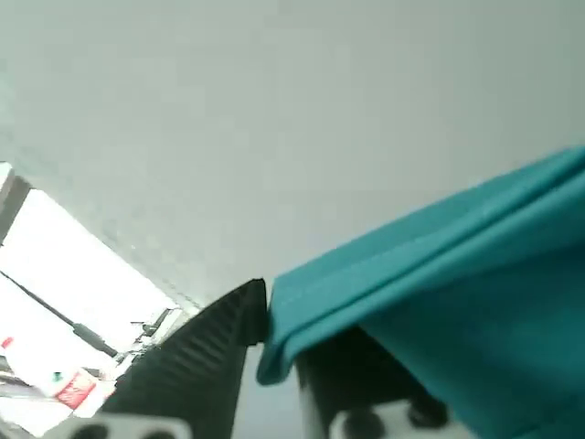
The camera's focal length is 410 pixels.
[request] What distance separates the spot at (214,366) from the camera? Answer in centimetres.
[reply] 9.3 cm
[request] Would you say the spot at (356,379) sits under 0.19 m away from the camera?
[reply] yep
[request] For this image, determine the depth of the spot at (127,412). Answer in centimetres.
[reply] 7.8 cm
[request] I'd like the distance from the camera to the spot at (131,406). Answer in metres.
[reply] 0.079 m
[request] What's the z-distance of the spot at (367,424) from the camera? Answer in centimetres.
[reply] 7.4 cm
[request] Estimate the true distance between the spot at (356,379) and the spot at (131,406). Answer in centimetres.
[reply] 4.6 cm
